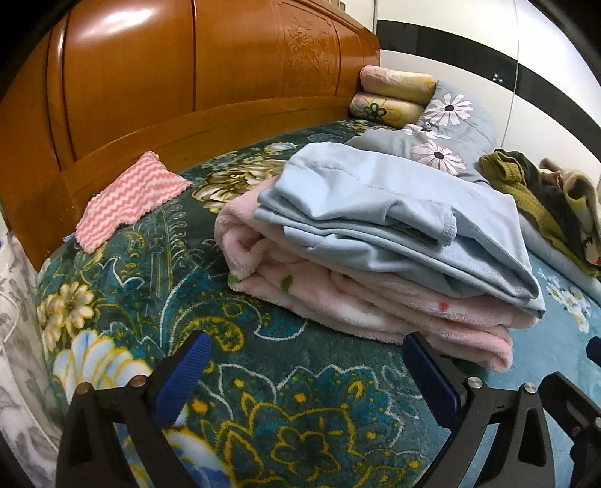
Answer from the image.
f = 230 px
Report the depth value at the surface at (304, 170). Spell it out.

Nineteen centimetres.

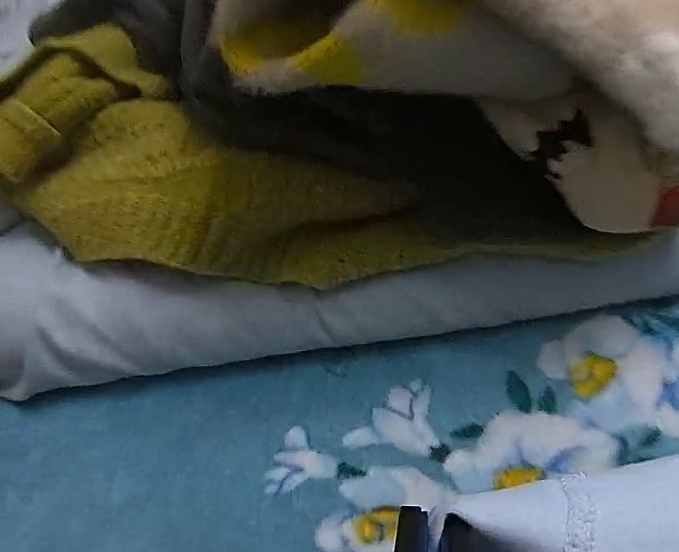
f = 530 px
Report the depth value at the surface at (395, 115). Spell it out.

Twenty-three centimetres.

